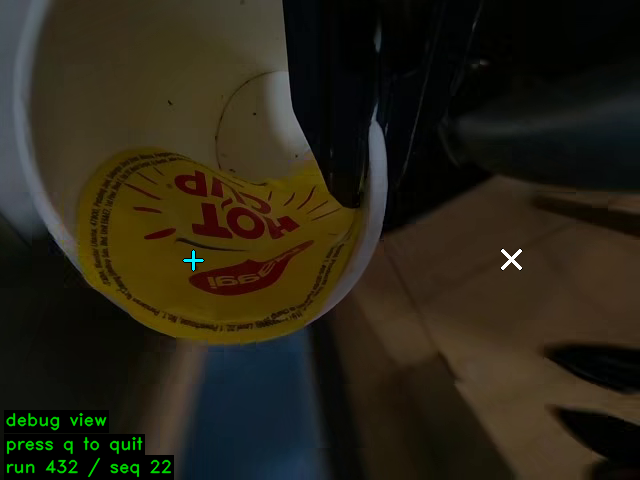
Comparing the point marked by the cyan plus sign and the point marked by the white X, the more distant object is the point marked by the white X.
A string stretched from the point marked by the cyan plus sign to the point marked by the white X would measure 35.8 inches.
